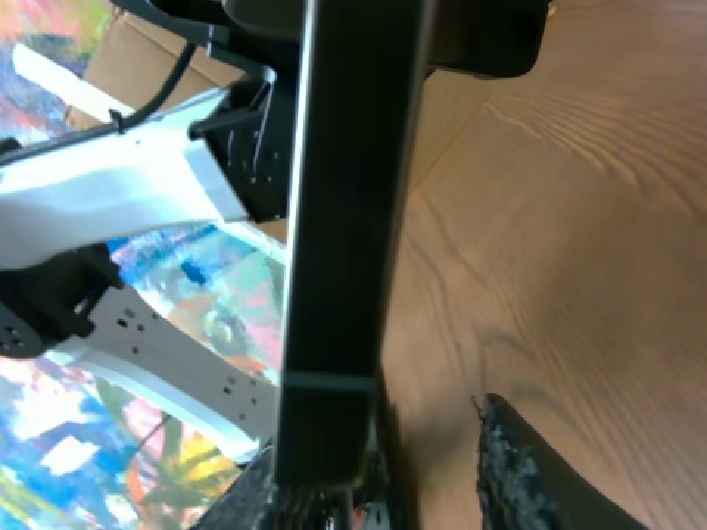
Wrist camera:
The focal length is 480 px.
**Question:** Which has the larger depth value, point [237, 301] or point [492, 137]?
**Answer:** point [237, 301]

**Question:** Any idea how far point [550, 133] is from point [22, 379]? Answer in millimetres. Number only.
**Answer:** 1225

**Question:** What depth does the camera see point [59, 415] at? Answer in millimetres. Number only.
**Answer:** 1193

